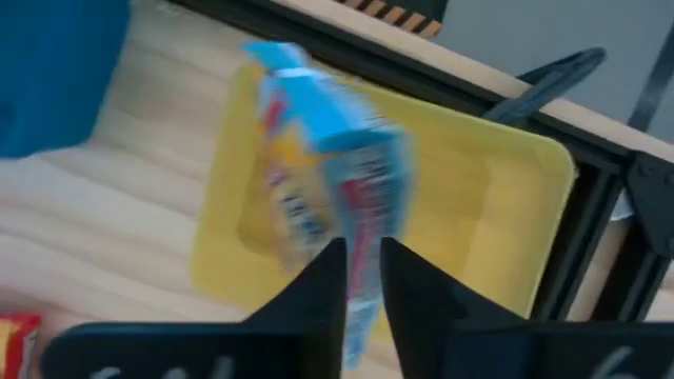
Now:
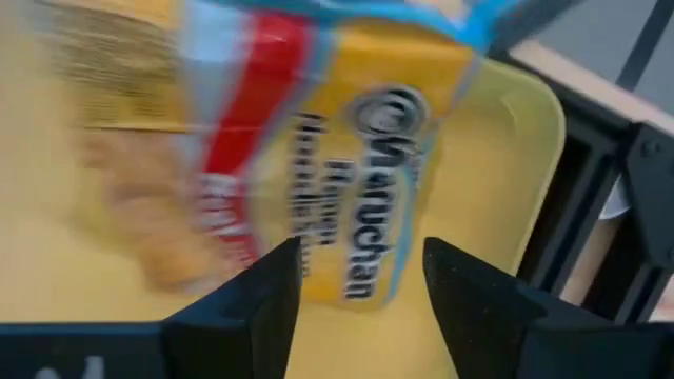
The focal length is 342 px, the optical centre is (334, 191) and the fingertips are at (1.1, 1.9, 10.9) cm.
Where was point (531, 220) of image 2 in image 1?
[555, 223]
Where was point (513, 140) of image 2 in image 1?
[541, 173]
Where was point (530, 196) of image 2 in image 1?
[557, 205]
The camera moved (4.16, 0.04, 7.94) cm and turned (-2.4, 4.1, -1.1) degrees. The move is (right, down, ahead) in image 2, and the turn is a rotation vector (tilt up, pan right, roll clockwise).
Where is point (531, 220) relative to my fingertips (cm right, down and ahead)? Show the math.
Match in image 1: (555, 223)
Lens distortion: small, but the shift is too small to rely on once the turn is undone
Depth by eye ≈ 15.8 cm
Right of the camera = (x - centre x) * depth / focal length = (531 - 334) * 15.8 / 342 = 9.1 cm
Down from the camera = (y - centre y) * depth / focal length = (220 - 191) * 15.8 / 342 = 1.3 cm
From the fingertips = (right, down, depth) - fingertips = (9.1, 1.3, 15.8) - (1.1, 1.9, 10.9) = (8.0, -0.6, 4.9) cm
Would the fingertips close on that exact spot? no
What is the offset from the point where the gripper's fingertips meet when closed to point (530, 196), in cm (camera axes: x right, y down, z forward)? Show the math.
Match in image 1: (557, 205)
Lens distortion: small
Corrected for the turn = (557, 205) rotated by (2.4, -4.1, 1.1) degrees = (523, 194)
Parallax in x = 523 - 530 = -7 px, too small to triangulate
Depth by eye ≈ 15.6 cm
Right of the camera = (x - centre x) * depth / focal length = (530 - 334) * 15.6 / 342 = 8.9 cm
Down from the camera = (y - centre y) * depth / focal length = (196 - 191) * 15.6 / 342 = 0.2 cm
From the fingertips = (right, down, depth) - fingertips = (8.9, 0.2, 15.6) - (1.1, 1.9, 10.9) = (7.8, -1.7, 4.7) cm
Would the fingertips close on that exact spot? no
